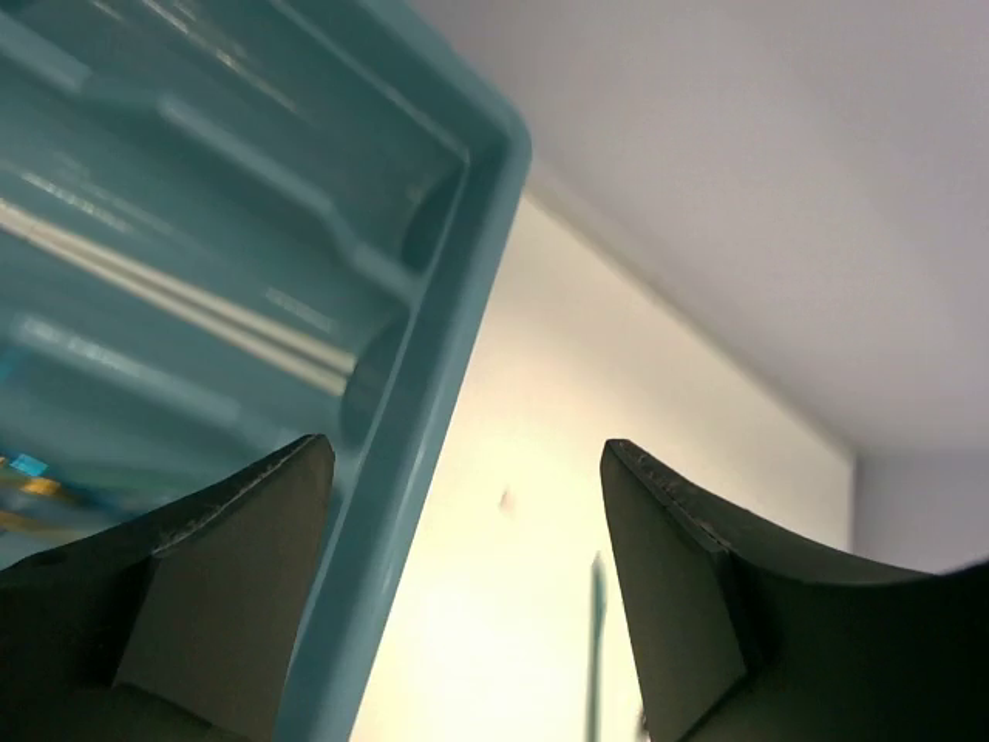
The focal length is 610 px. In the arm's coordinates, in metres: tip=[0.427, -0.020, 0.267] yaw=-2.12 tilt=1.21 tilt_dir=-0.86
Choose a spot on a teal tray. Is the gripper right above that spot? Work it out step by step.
Teal tray: at (258, 194)
Spot straight below the gripper: (203, 483)
Offset right in the image ≈ -0.003 m
Offset up in the image ≈ 0.148 m
Image right, in the arm's axes = (cos(yaw), sin(yaw)) = (cos(-2.12), sin(-2.12)) = (-0.522, -0.853)
Image up, in the arm's axes = (-sin(yaw), cos(yaw)) = (0.853, -0.522)
Move = offset right · image right + offset up · image up = -0.003 · (-0.522, -0.853) + 0.148 · (0.853, -0.522) = (0.128, -0.075) m
New position = tip + move = (0.427, -0.020) + (0.128, -0.075) = (0.555, -0.095) m
Distance to move = √(0.128² + (-0.075)²) = 0.148 m
Lined up (within 0.02 m)? 0.148 ≥ 0.02, so no
